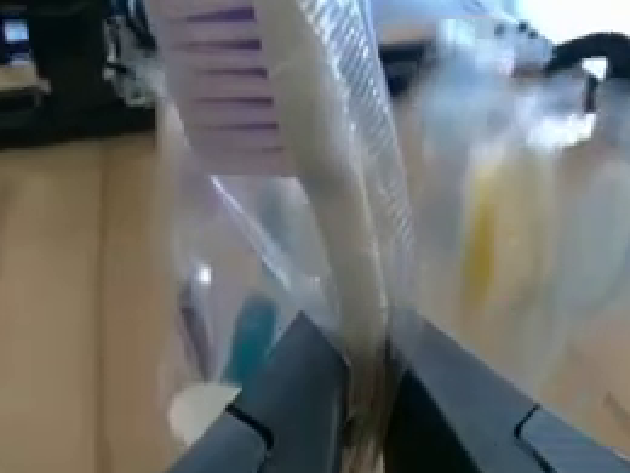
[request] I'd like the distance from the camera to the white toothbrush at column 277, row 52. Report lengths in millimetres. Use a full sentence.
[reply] The white toothbrush at column 277, row 52 appears at a camera distance of 86 millimetres.
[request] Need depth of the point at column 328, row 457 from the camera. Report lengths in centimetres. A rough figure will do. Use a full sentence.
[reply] Along the camera's viewing axis, the point at column 328, row 457 is 7 centimetres out.
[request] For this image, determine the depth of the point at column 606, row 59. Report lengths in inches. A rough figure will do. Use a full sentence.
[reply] The point at column 606, row 59 is at a depth of 24 inches.
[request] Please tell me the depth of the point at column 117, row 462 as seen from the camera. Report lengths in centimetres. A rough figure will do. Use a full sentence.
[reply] From the lens, the point at column 117, row 462 is about 31 centimetres away.
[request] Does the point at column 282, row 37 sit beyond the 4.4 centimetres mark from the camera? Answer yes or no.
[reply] yes
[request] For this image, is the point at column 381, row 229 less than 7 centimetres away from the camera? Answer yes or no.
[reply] no
